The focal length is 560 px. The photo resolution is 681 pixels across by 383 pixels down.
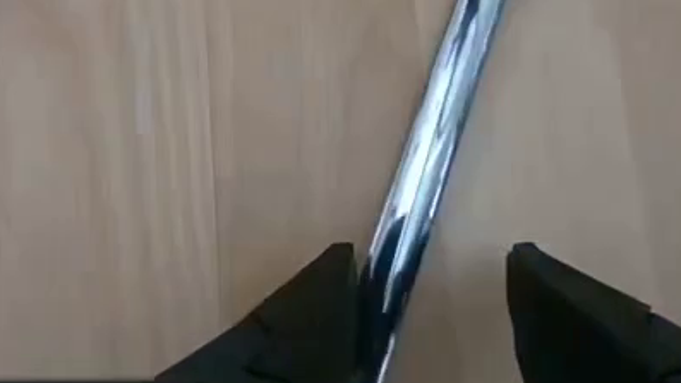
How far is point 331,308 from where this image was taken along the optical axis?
82 millimetres

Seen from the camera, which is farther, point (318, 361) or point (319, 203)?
point (319, 203)

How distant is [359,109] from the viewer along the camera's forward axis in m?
0.13

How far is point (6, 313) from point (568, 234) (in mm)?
122

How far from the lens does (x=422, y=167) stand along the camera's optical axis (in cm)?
12.1

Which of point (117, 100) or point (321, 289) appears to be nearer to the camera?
point (321, 289)

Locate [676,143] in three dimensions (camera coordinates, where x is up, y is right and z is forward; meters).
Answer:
(0.012, 0.081, 0.128)

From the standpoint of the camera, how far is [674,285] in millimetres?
123

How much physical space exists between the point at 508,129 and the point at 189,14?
0.08 metres

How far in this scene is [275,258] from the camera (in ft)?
0.40

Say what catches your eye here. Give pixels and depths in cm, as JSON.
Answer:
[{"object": "handle", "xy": [409, 203], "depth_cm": 12.1}]

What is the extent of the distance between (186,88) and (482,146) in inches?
2.73

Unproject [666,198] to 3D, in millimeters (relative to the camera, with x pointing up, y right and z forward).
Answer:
(-2, 77, 126)

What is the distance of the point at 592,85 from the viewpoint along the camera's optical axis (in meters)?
0.13

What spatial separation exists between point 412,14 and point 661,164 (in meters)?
0.07

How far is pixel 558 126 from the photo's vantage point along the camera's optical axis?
129 millimetres

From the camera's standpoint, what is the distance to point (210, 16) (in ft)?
0.43
